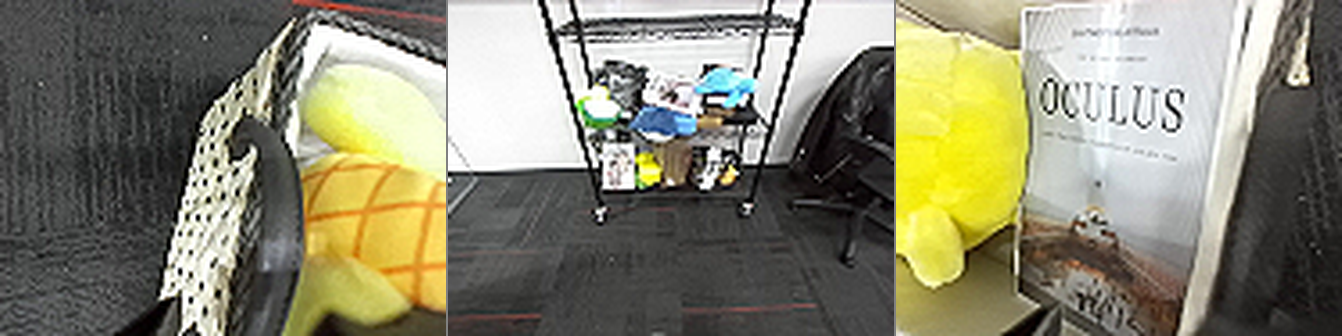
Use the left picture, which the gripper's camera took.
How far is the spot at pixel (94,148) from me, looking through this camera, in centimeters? approximately 29 centimeters
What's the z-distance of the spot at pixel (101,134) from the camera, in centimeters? approximately 30 centimeters
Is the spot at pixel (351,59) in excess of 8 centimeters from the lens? yes
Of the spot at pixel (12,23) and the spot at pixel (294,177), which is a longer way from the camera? the spot at pixel (12,23)
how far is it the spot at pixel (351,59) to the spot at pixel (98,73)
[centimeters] approximately 23 centimeters
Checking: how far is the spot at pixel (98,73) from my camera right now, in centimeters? approximately 31 centimeters
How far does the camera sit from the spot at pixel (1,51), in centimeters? approximately 28 centimeters
